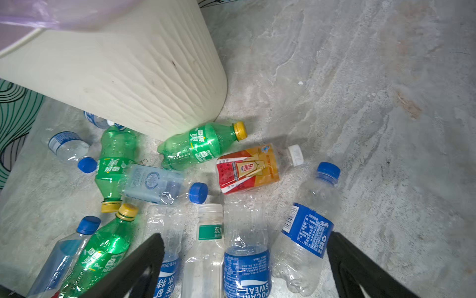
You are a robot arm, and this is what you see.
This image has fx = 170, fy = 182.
Question: Depth estimate for the yellow-capped green bottle @ <200, 145>, please.
Answer: ~27.6 cm.

Question: What's the span of the yellow-capped green bottle @ <200, 145> along its longest direction?
Answer: ~14.9 cm.

Question: What's the distance to the blue label @ <247, 276> from the camera position?
Answer: ~20.4 cm.

